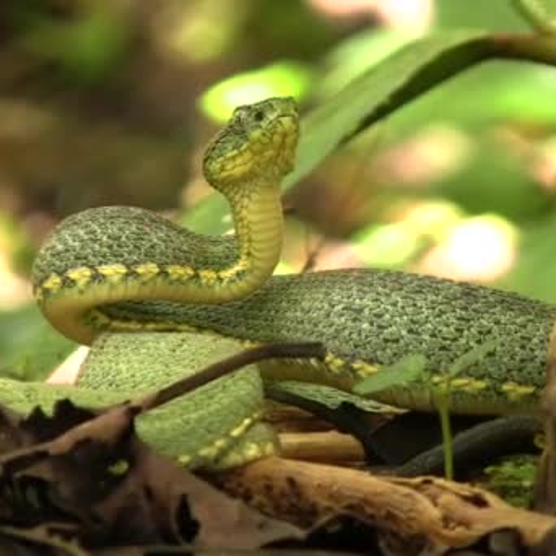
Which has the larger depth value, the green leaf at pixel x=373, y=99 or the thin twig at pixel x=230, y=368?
green leaf
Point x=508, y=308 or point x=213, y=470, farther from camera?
point x=508, y=308
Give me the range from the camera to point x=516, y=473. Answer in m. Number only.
0.861
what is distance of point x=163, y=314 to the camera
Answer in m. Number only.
0.998
